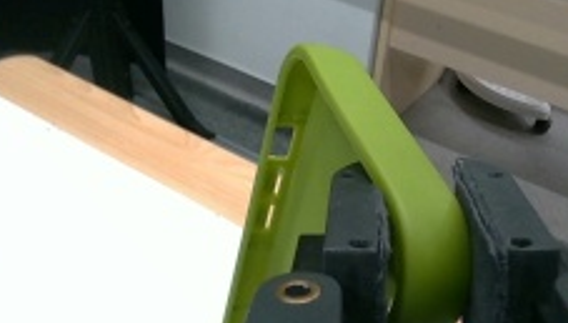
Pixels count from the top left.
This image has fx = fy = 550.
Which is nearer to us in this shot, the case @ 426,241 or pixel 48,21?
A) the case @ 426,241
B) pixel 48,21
A)
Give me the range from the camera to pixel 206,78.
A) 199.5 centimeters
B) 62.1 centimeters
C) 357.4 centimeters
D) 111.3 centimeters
A)
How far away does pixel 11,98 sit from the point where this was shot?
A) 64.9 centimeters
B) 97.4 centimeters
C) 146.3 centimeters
A)
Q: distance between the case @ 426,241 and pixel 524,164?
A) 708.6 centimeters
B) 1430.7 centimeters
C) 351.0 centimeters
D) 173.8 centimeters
D)
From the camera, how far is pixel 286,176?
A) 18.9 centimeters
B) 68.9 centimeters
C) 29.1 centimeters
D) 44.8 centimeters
A)
